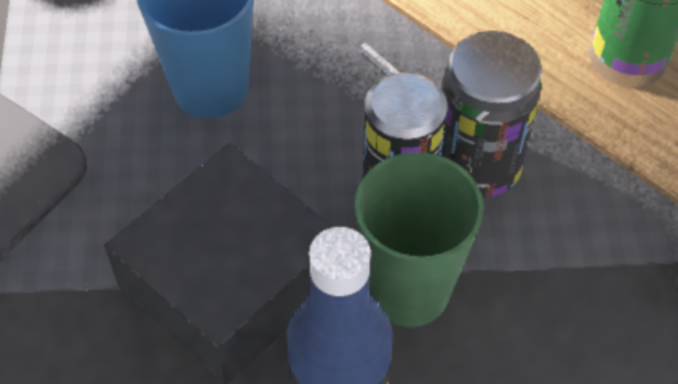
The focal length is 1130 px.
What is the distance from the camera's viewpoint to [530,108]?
0.770 meters

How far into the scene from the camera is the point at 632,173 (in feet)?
2.825

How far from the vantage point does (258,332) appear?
751mm

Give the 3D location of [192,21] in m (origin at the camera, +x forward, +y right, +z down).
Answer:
(0.884, -0.113, -0.131)

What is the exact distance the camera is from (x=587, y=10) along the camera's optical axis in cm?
94.2

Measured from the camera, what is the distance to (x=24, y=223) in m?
0.825

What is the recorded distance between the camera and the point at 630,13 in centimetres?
83.6

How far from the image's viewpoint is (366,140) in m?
0.750

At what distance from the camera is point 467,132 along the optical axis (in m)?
0.781

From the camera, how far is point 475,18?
3.076 ft
